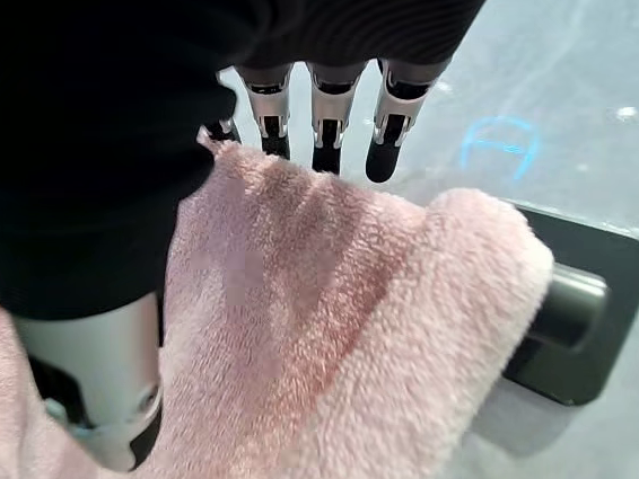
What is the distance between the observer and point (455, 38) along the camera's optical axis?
0.10 m

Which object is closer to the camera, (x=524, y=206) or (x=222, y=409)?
(x=222, y=409)

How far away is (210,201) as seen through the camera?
145mm

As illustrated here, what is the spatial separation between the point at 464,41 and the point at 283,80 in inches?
6.31

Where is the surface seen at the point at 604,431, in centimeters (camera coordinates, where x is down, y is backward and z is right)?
(6.4, -12.1, 9.4)

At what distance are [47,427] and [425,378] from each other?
0.611 feet

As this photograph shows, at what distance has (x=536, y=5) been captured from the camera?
0.22m

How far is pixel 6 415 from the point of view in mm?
169

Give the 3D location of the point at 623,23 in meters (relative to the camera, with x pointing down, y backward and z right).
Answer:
(-0.118, -0.204, 0.165)

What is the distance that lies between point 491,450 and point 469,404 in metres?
0.05

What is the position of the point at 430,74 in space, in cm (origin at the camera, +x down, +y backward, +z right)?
(-5.5, -12.4, 3.7)

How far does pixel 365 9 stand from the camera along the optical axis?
7.5 centimetres

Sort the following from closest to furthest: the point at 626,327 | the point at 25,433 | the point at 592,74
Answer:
1. the point at 626,327
2. the point at 25,433
3. the point at 592,74

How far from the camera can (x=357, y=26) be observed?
8.1 centimetres

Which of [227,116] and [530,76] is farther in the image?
[530,76]

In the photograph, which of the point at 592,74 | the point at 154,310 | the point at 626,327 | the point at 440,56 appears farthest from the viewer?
the point at 592,74

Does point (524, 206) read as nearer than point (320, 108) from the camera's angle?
No

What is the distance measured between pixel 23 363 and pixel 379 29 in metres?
0.23

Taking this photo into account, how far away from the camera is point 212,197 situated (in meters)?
0.14

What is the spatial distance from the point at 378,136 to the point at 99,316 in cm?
13.4

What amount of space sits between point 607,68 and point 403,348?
0.20m

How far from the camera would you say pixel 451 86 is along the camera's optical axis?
234 millimetres

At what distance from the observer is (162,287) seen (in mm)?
65
